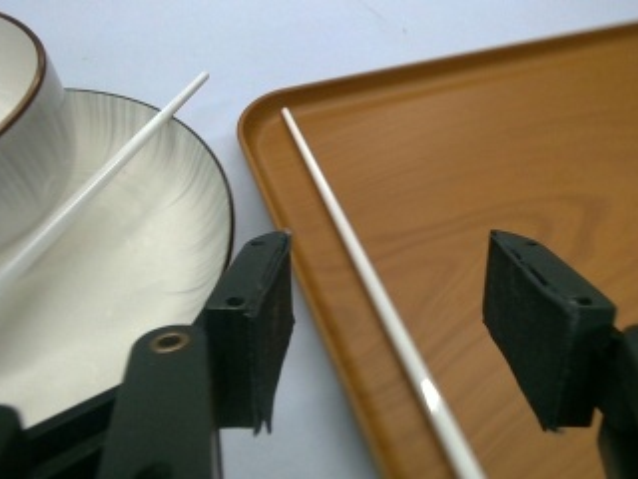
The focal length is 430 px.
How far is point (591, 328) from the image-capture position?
0.222 ft

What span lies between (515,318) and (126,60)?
27.8 cm

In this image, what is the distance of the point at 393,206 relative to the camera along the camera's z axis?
200 millimetres

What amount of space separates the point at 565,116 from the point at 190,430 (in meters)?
0.268

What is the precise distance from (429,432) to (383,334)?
3.7 cm

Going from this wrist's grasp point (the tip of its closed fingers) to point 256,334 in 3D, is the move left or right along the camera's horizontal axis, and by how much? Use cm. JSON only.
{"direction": "left", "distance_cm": 2.7}

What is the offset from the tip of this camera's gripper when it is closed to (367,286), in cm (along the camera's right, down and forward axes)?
(0.3, 1.1, 5.9)

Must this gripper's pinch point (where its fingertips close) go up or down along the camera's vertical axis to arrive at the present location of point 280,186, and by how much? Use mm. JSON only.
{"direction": "up", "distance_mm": 33}

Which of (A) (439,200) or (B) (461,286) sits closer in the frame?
(B) (461,286)

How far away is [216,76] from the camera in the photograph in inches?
10.49

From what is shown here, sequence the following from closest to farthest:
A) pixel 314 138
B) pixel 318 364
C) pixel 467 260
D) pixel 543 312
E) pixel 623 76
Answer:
pixel 543 312
pixel 318 364
pixel 467 260
pixel 314 138
pixel 623 76

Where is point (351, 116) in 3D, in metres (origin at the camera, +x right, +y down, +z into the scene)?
(0.019, -0.068, 0.241)

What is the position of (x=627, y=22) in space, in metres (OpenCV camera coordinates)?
(0.226, -0.159, 0.301)

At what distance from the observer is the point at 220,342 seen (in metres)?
0.071

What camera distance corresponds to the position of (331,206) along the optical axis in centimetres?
19.4

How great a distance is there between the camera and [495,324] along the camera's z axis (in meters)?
0.096

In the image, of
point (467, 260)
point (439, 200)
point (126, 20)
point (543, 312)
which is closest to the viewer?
point (543, 312)

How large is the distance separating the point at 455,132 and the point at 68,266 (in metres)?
0.195

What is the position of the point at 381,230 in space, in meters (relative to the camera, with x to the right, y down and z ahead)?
(0.028, -0.004, 0.191)

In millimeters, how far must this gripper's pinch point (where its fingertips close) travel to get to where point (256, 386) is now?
51

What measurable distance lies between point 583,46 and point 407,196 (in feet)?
0.675

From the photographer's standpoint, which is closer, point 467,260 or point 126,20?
point 467,260

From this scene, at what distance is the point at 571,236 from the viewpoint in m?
0.190

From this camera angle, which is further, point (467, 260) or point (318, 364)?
point (467, 260)

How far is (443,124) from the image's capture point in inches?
9.36

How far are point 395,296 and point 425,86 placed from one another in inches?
5.95

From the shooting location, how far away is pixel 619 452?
63 mm
